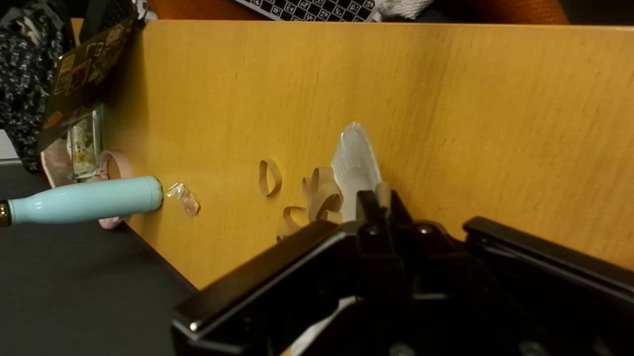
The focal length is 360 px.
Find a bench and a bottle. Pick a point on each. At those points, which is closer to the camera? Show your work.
Bench: pixel (470, 124), depth ≈ 30.5 cm
Bottle: pixel (89, 200), depth ≈ 61.4 cm
Depths: 30.5 < 61.4
Answer: bench
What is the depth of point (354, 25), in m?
0.376
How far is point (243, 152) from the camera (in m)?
0.526
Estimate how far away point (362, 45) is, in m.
0.373
